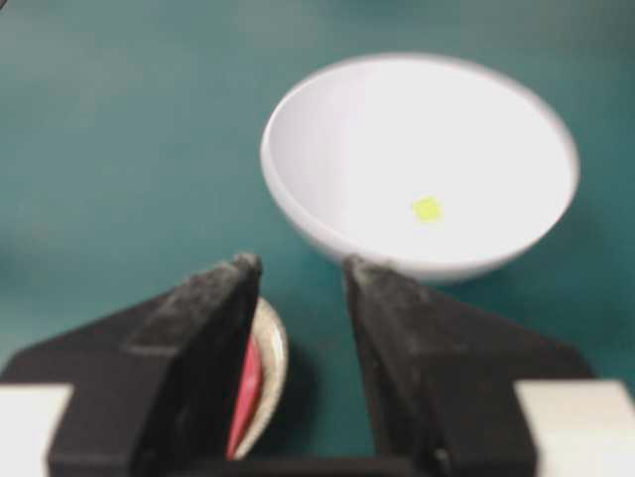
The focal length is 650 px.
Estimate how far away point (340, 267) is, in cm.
35.7
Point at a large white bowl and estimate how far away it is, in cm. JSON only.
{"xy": [424, 164], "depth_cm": 38.1}
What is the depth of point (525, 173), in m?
0.339
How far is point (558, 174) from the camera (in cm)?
31.5
